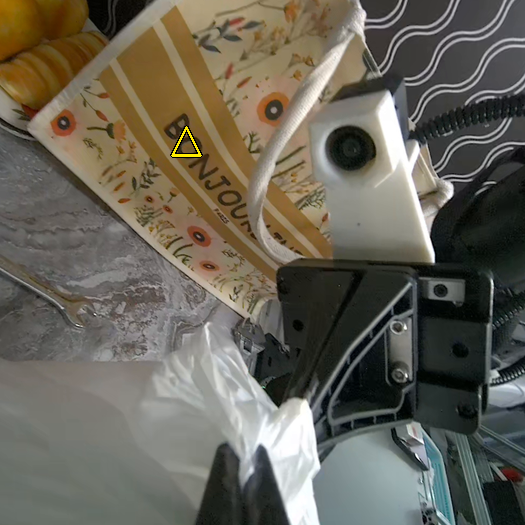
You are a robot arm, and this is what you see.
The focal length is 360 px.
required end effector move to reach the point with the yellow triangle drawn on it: Left 5.3 cm, then up 2.8 cm, then forward 29.2 cm
